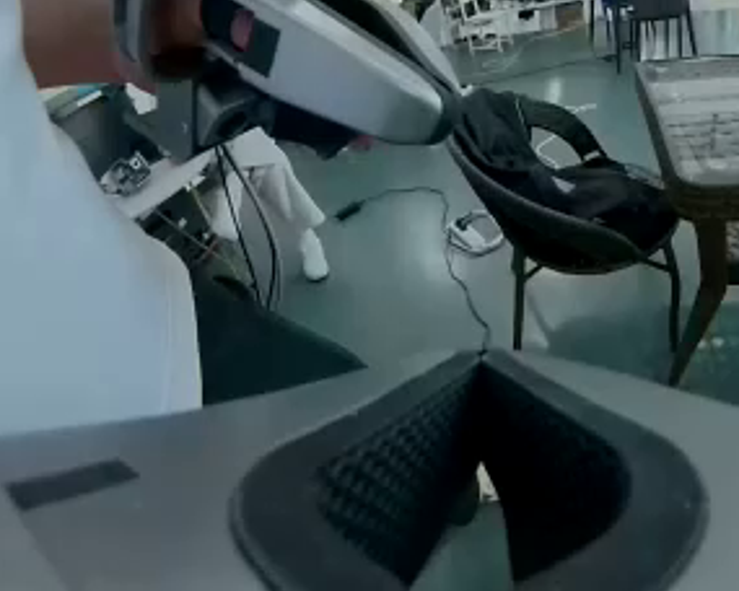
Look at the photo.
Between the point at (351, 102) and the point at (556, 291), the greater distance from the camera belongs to the point at (556, 291).
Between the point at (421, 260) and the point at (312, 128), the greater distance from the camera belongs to the point at (421, 260).
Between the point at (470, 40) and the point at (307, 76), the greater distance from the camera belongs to the point at (470, 40).
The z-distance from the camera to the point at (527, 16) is 3.70 meters.
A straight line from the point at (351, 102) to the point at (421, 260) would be 1.55 meters long.
